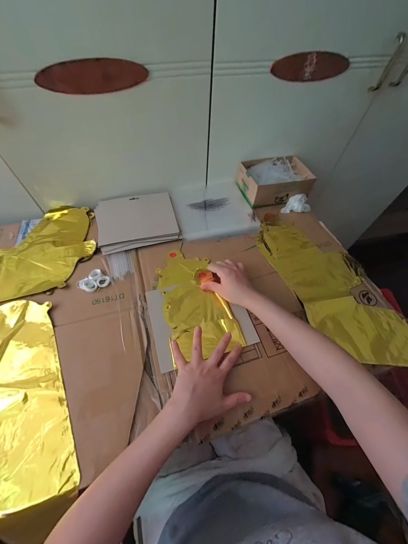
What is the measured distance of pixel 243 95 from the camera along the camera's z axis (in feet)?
1.796

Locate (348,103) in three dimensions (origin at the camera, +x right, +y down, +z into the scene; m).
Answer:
(0.425, -0.495, 0.638)

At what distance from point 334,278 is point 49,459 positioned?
622 mm

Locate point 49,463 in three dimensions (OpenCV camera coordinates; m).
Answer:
(-0.223, 0.278, 0.316)

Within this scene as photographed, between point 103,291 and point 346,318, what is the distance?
0.523m

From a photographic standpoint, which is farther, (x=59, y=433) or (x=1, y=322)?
(x=1, y=322)

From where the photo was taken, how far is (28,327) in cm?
41.1

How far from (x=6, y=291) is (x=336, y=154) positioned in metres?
1.031

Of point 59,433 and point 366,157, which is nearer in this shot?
point 59,433

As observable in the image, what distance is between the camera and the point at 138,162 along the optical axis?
651mm

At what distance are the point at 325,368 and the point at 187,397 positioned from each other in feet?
0.705

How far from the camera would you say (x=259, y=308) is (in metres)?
0.406

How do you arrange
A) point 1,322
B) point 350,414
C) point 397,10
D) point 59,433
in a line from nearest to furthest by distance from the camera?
point 350,414, point 59,433, point 1,322, point 397,10

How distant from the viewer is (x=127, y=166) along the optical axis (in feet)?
2.123

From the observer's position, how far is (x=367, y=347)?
1.427 ft

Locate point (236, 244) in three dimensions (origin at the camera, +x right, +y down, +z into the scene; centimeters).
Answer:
(8.2, -7.1, 55.8)

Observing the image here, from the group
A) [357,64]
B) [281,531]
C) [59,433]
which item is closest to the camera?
[281,531]

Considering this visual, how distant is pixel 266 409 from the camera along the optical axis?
0.367 metres

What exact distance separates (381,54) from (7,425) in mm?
1086

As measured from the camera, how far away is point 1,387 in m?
0.359

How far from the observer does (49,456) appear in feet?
1.050

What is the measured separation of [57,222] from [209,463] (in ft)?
2.236

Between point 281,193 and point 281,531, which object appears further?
point 281,193
